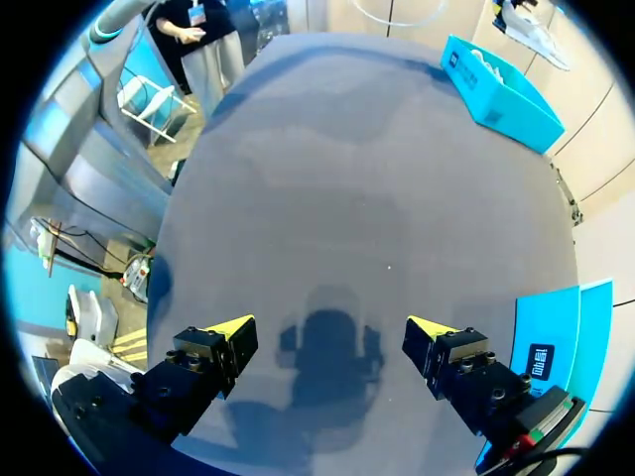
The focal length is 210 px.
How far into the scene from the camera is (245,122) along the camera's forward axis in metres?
0.358

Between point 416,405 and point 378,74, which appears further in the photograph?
point 378,74

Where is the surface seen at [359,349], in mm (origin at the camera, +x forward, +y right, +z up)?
(241, 35, -134)

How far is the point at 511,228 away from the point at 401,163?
24.5 cm

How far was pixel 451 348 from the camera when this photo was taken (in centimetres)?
6.3

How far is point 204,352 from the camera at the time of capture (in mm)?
64

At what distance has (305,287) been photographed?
26.5 centimetres

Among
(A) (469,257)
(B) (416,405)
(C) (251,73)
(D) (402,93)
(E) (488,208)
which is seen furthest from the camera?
(C) (251,73)

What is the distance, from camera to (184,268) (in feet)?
0.897

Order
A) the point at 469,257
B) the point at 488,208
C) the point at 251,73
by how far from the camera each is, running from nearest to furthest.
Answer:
the point at 469,257 < the point at 488,208 < the point at 251,73

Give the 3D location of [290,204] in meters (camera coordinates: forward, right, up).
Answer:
(0.298, -0.061, 0.058)

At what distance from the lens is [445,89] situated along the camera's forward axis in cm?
39.7

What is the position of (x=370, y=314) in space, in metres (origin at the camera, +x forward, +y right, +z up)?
(0.253, 0.050, -0.090)

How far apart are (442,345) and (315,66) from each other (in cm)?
64.5

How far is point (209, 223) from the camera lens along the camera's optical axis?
29.4cm

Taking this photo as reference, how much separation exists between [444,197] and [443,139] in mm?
144

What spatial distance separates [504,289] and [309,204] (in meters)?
0.347

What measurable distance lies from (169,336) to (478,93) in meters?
0.812

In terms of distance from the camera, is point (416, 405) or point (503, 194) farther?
point (503, 194)

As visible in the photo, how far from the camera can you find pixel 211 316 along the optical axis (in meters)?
0.253

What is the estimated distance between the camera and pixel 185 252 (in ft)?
0.921

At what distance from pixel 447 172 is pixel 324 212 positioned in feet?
0.756
